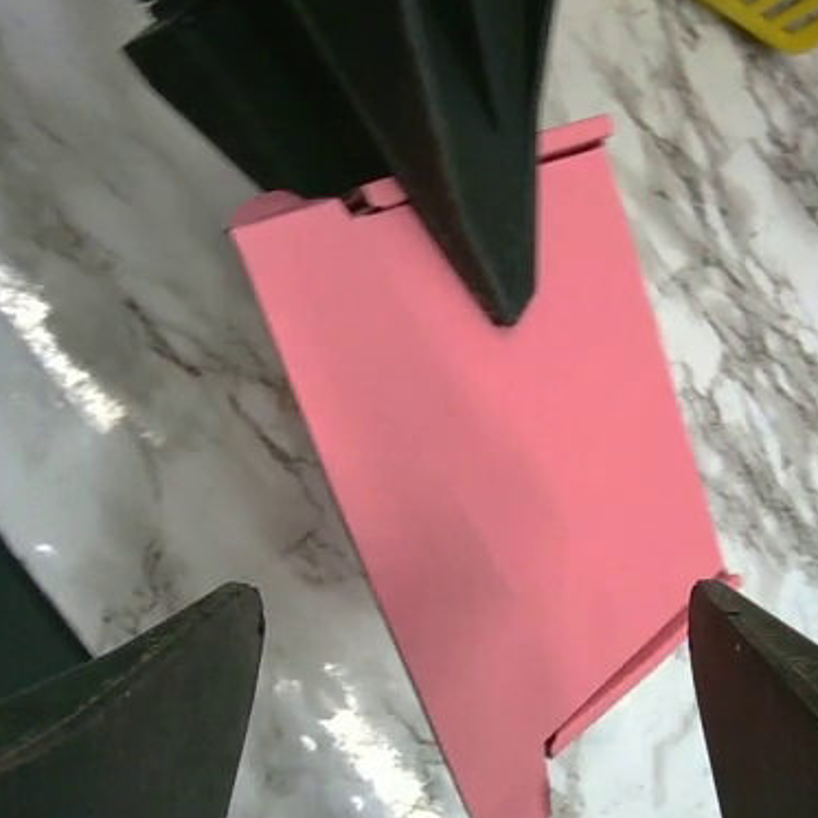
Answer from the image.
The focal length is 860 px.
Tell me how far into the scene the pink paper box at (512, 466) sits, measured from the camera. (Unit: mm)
186
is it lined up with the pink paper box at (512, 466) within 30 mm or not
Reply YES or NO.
YES.
